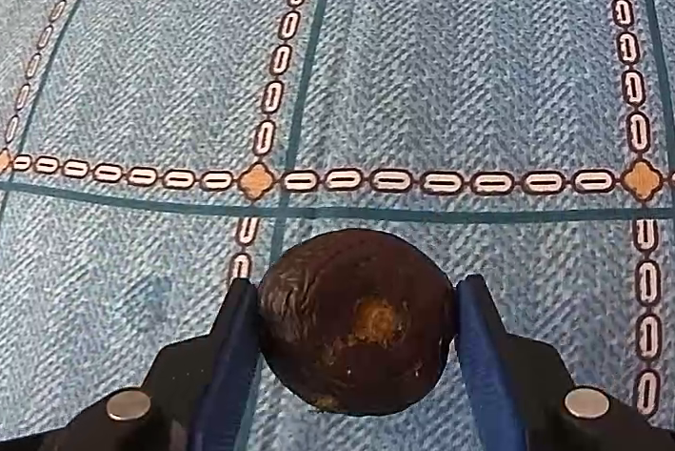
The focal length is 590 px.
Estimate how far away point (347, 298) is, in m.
0.110
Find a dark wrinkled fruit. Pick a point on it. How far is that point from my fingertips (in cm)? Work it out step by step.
Where the fingertips would meet: at (362, 304), depth: about 12.9 cm
Dark wrinkled fruit: at (360, 316), depth: about 10.8 cm
Ahead = object depth - fingertip depth = 10.8 - 12.9 = -2.1 cm
Right of the fingertips: about -0.1 cm
Down from the fingertips: about -0.4 cm
Total distance = sqrt(ahead^2 + right^2 + down^2) = sqrt((-2.1)^2 + (-0.1)^2 + (-0.4)^2) = 2.1 cm
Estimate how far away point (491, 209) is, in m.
0.176
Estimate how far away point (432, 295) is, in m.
0.114
